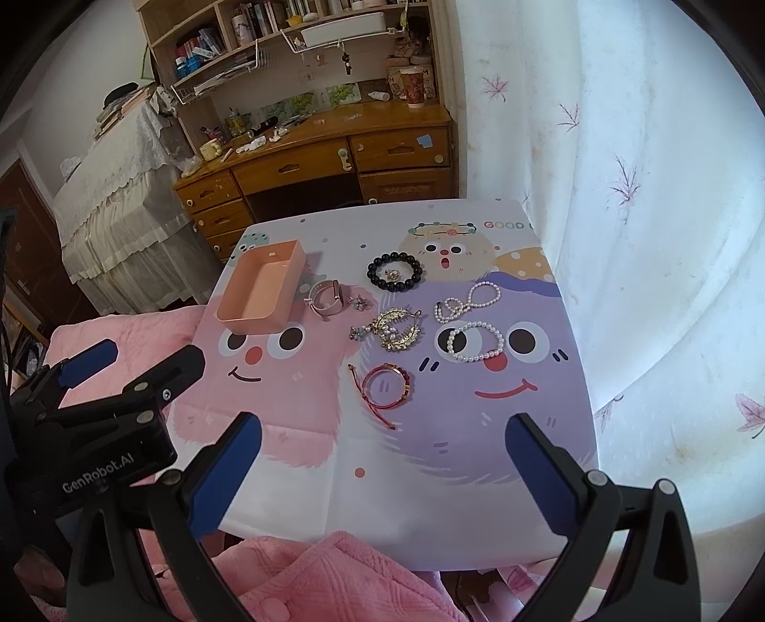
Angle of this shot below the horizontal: 52 deg
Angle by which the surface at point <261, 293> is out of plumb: 89 deg
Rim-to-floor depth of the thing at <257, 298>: 4.3 cm
